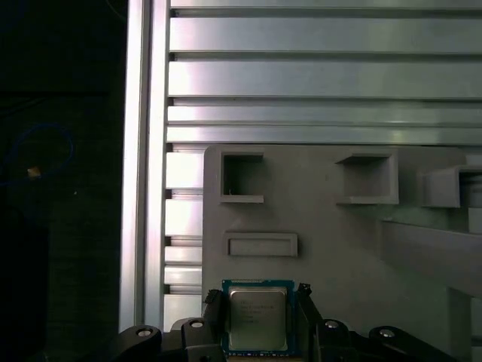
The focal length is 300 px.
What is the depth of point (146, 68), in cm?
26.4
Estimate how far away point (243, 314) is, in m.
0.150
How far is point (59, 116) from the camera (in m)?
1.148
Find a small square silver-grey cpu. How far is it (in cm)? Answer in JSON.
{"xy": [257, 308], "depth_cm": 15.0}
